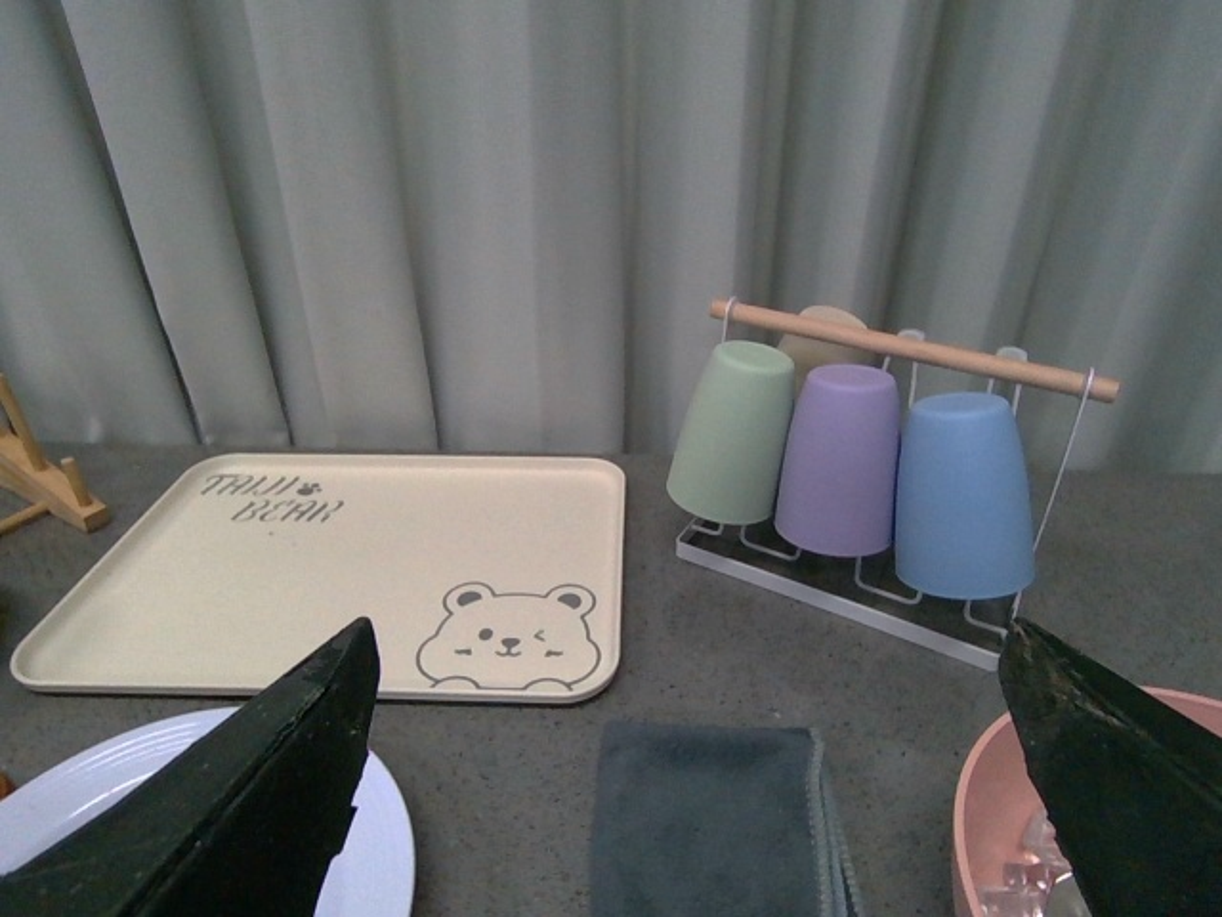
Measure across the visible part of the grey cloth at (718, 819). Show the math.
Actual size ≈ 12.1 cm
Opposite edges: (594, 819), (837, 819)
Size in the image = 837 − 594 = 243 px
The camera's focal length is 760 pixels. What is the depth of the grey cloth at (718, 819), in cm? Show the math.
Depth = focal length × actual size ÷ size in the image = 760 × 12.1 ÷ 243 = 37.8 cm
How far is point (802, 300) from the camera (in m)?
0.67
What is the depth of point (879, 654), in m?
0.49
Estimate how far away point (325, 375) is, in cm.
67.6
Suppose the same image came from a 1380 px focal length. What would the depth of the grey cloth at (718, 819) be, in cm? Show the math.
Depth = focal length × actual size ÷ size in the image = 1380 × 12.1 ÷ 243 = 68.7 cm
